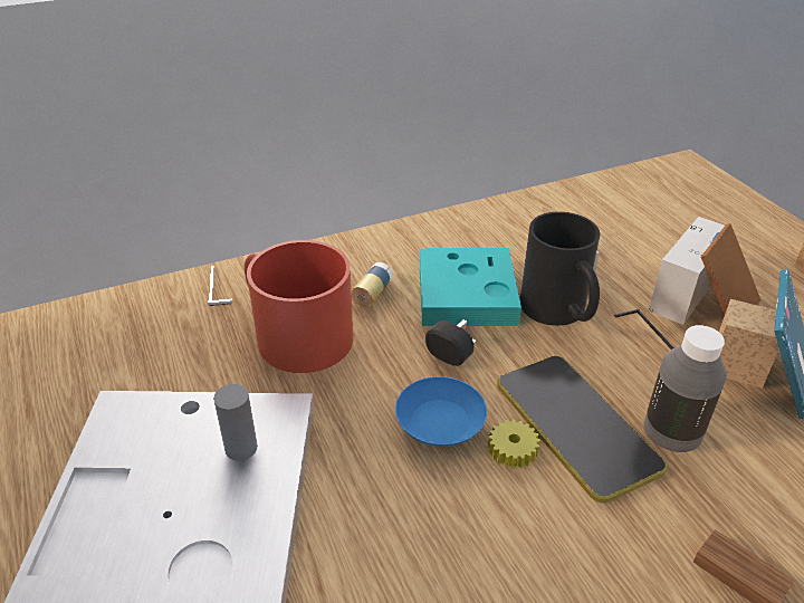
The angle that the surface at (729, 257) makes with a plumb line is 35°.
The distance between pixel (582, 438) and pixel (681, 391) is 9.5 cm.
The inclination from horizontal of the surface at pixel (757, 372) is 90°.
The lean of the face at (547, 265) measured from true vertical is 0°.
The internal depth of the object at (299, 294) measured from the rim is 8.7 cm.
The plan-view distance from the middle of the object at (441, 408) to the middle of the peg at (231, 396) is 17.5 cm.
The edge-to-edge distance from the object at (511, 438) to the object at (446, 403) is 0.8 cm.
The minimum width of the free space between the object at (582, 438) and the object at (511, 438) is 0.6 cm.
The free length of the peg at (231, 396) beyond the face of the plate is 6.2 cm.
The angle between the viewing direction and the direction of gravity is 51°.
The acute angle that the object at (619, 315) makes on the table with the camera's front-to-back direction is 19°.
